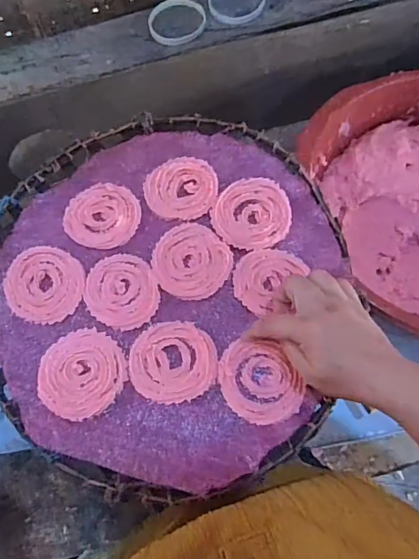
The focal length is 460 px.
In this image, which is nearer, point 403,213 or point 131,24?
point 403,213

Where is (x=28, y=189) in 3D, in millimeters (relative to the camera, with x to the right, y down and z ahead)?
(-200, -99, 497)

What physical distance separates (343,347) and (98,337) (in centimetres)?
22.7

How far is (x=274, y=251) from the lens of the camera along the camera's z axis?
18.38 inches

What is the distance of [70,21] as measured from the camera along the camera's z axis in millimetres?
732

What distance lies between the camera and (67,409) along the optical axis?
41.8 cm

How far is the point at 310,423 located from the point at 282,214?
20.5 cm

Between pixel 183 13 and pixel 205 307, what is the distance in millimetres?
521

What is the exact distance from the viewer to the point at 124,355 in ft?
1.43

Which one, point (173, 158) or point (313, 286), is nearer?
point (313, 286)

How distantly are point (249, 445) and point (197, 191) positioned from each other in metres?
0.26

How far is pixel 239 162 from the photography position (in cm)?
50.8

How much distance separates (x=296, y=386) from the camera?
16.39 inches

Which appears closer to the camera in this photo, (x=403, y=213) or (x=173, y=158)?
(x=173, y=158)

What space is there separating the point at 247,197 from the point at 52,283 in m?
0.22

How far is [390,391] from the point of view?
35.3 centimetres

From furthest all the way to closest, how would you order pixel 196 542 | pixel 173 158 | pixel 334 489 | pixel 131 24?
pixel 131 24 > pixel 173 158 > pixel 334 489 > pixel 196 542

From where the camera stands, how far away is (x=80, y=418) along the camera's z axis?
41.6 centimetres

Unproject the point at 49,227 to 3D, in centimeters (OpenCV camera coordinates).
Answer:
(-17.3, -5.6, 48.7)

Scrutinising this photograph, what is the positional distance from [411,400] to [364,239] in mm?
304

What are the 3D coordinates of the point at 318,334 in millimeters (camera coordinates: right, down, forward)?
(83, 43, 366)

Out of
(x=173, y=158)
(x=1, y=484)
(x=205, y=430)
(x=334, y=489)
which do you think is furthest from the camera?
(x=1, y=484)

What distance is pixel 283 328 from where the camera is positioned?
386 mm
